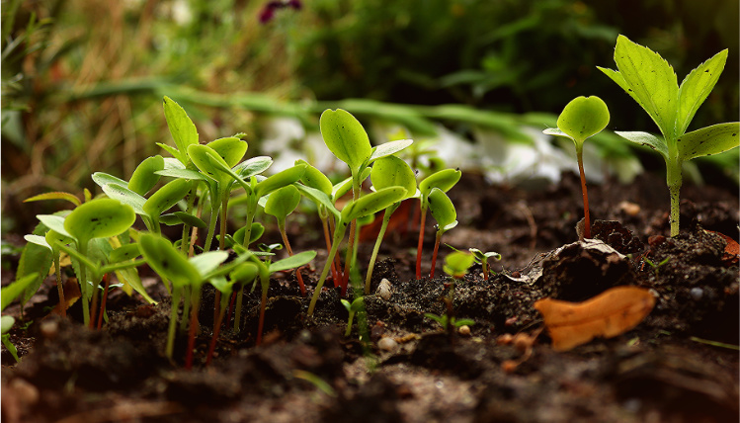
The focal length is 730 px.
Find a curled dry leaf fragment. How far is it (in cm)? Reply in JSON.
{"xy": [595, 315], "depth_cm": 21.6}
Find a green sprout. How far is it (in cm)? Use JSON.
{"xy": [672, 109], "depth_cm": 25.7}
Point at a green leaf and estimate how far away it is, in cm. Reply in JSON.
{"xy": [649, 83], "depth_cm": 25.3}
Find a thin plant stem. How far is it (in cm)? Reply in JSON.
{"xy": [584, 195], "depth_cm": 27.2}
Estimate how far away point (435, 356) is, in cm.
22.9
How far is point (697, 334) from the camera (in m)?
0.23
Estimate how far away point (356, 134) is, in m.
0.25
